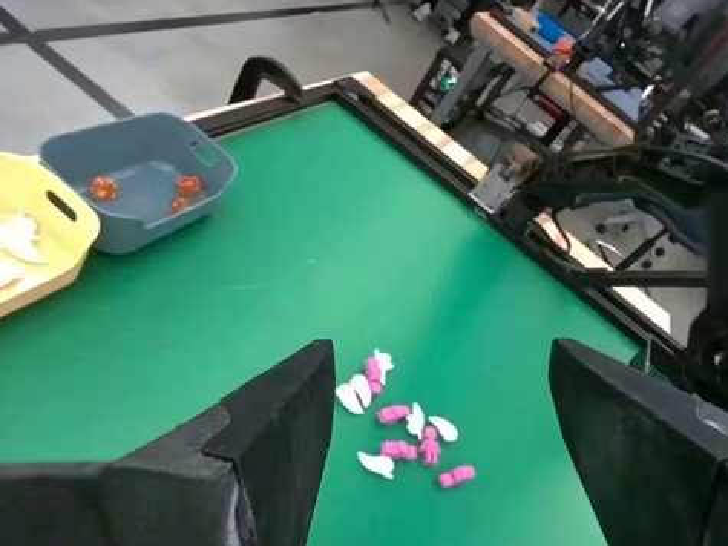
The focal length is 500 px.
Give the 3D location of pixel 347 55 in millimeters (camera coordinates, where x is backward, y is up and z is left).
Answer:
(-2702, 1175, 87)

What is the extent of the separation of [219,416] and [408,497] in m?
0.396

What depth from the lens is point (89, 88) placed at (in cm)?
158.7

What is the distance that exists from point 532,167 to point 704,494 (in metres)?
0.732

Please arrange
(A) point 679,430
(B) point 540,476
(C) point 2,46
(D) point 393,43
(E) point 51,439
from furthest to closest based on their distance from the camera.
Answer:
1. (D) point 393,43
2. (C) point 2,46
3. (B) point 540,476
4. (E) point 51,439
5. (A) point 679,430

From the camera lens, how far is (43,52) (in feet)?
5.265

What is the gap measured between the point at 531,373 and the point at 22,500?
62.8 centimetres

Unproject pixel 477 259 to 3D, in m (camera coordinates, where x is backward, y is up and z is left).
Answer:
(-0.731, 0.019, -0.170)

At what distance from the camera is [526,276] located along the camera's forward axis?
764 millimetres

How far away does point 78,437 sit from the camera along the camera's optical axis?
13.40 inches

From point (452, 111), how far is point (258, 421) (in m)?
1.758

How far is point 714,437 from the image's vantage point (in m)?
0.060

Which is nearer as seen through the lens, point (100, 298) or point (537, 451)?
point (100, 298)

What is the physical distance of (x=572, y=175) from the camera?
61.8cm

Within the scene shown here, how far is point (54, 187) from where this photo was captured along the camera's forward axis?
0.381 m

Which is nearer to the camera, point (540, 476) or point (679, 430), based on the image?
point (679, 430)

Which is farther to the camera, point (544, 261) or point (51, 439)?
point (544, 261)

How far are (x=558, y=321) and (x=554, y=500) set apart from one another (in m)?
0.299

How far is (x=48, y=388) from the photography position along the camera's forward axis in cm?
35.2

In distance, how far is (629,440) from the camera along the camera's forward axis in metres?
0.073

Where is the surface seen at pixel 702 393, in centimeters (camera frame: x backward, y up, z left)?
(-31.2, -8.0, -22.5)

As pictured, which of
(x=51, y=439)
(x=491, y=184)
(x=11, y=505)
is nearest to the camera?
(x=11, y=505)

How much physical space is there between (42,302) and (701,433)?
0.436 m
